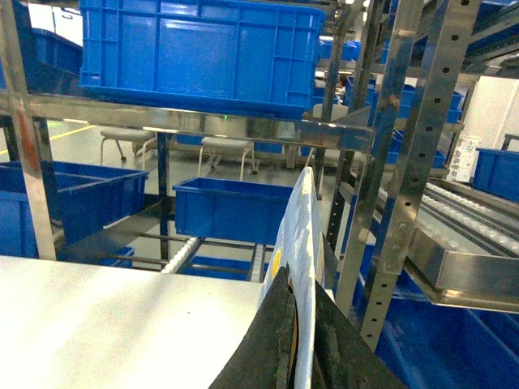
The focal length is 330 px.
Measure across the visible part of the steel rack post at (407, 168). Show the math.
Actual size ≈ 6.3 cm
Edge pixels: (396, 165), (427, 175)
Apparent size = √((427 − 396)² + (175 − 165)²) = 33 px
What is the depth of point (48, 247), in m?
0.698
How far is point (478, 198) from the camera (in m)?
1.172
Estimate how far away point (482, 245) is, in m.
0.763
